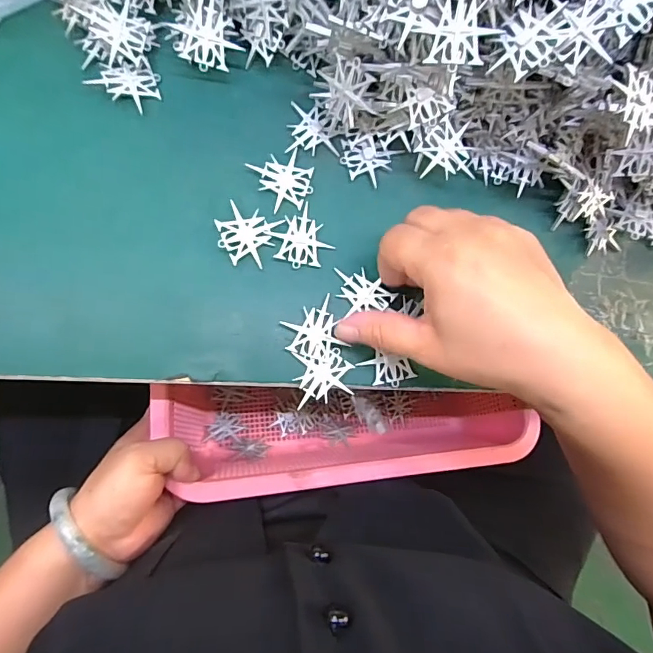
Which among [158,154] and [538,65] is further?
[158,154]

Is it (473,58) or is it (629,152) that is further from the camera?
(629,152)

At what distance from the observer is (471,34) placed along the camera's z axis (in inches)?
8.41

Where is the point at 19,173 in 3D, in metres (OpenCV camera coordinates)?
(-0.179, -0.089, 0.260)

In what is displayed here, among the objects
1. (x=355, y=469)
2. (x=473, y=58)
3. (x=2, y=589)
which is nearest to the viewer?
(x=473, y=58)

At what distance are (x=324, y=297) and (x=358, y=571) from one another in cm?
14.5

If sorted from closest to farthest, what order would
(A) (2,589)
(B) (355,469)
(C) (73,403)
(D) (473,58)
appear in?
1. (D) (473,58)
2. (A) (2,589)
3. (B) (355,469)
4. (C) (73,403)

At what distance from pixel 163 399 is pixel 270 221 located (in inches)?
5.97

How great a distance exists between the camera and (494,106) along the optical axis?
0.262 meters

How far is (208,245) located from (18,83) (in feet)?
0.481

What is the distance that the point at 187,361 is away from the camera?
25.4cm

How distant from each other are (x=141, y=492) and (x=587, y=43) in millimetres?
344

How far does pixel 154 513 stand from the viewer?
1.008 ft

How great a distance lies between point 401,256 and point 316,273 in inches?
2.57

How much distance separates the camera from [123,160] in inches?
10.39

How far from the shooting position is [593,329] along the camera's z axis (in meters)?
0.210

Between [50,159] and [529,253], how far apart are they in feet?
0.898

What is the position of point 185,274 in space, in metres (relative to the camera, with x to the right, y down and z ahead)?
(-0.082, -0.030, 0.259)

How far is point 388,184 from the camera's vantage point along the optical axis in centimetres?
28.4

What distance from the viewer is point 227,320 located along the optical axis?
0.847 ft

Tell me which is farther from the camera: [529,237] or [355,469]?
[355,469]

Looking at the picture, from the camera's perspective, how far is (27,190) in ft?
0.844

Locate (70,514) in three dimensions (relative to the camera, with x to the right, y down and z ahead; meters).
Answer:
(-0.155, 0.114, 0.270)
